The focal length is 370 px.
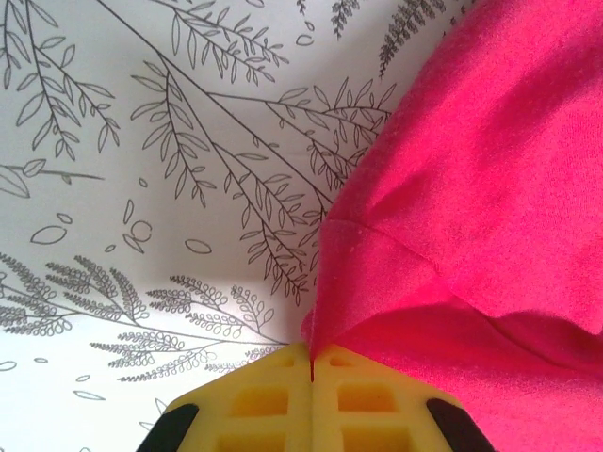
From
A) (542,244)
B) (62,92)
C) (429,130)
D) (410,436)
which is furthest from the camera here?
(542,244)

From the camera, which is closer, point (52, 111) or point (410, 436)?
point (410, 436)

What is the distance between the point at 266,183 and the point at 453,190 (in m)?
0.062

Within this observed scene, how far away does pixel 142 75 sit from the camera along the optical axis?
0.321ft

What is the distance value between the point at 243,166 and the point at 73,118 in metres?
0.046

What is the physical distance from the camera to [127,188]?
0.102m

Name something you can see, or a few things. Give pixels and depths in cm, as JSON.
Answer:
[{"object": "cloth", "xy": [452, 188], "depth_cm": 12.2}]

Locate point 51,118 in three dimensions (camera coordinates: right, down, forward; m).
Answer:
(-0.066, -0.028, 0.094)

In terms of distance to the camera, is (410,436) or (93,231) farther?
(93,231)

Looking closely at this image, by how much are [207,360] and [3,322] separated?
2.27 inches

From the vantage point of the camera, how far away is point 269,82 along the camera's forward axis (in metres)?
0.107

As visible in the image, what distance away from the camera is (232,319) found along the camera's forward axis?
0.387 ft

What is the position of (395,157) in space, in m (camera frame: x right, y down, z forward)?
(0.028, -0.021, 0.114)

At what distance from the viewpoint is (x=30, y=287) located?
3.96 inches

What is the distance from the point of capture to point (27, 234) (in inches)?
3.86

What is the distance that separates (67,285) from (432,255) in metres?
0.113

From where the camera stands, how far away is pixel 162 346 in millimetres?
114

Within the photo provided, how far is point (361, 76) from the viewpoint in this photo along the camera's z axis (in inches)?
4.46
